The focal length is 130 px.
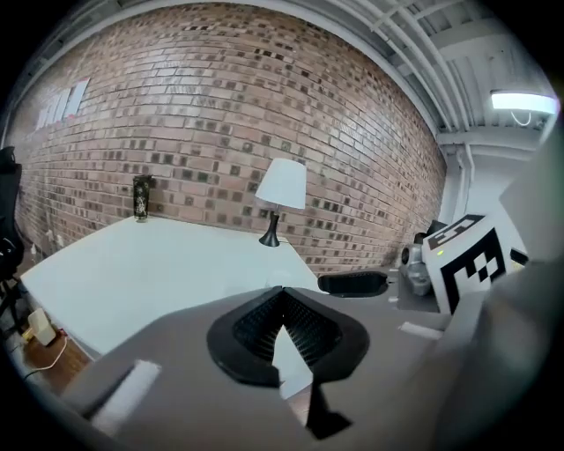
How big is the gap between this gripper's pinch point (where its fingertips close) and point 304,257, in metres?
0.753

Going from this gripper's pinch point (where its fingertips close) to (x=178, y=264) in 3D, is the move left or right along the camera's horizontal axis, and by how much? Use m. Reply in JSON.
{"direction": "left", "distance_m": 0.287}

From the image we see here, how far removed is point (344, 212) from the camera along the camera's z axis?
2.714 feet

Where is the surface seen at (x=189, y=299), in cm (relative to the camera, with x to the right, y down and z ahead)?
(-18.6, 15.2, 21.7)

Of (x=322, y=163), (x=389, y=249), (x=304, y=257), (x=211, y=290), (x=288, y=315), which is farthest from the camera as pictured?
(x=389, y=249)

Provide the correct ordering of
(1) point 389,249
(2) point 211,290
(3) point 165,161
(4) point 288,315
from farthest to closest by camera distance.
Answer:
(1) point 389,249 → (3) point 165,161 → (2) point 211,290 → (4) point 288,315

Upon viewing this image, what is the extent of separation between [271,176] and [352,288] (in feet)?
1.445

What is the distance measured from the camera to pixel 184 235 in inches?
17.92

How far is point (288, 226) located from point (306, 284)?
0.402 m

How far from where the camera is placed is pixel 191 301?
0.698 feet

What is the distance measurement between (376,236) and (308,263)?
2.211ft

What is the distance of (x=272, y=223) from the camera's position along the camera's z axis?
1.934ft

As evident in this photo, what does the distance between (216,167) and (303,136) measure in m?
0.473

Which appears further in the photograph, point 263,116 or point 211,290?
point 263,116

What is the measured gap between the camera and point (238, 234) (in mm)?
616

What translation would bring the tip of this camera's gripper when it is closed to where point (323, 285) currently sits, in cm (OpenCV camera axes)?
(5.3, 3.7, 6.9)

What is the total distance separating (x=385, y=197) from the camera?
0.918m

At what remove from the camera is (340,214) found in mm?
821

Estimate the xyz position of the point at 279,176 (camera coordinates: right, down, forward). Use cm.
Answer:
(-0.8, -17.5, 47.1)

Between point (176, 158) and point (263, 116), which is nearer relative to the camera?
point (176, 158)

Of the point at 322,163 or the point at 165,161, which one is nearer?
the point at 165,161

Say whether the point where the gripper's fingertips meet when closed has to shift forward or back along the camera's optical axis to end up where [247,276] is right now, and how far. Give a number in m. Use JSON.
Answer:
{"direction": "forward", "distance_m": 0.240}

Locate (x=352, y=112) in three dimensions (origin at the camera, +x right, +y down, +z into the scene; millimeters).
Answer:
(464, -733, 654)

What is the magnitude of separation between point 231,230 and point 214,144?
426mm

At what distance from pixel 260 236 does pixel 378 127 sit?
1.151 meters

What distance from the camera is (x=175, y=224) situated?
521mm

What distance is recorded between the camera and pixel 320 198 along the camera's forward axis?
2.458 feet
